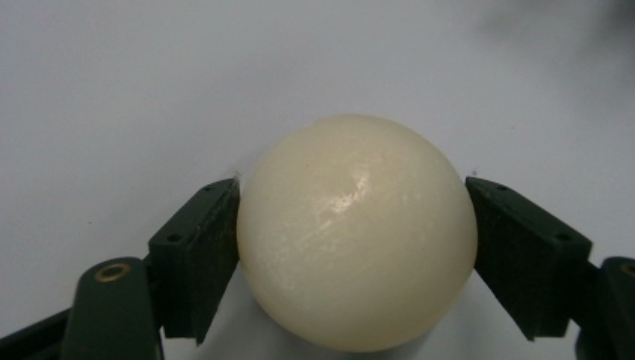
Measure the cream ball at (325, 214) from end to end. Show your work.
Physical size ≈ 5.8 cm
Edges: (254, 172), (457, 294)
Apparent size = sqrt((457 - 254)^2 + (294 - 172)^2) = 237 px
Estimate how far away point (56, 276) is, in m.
0.108
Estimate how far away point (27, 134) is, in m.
0.131
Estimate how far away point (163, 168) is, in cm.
12.7
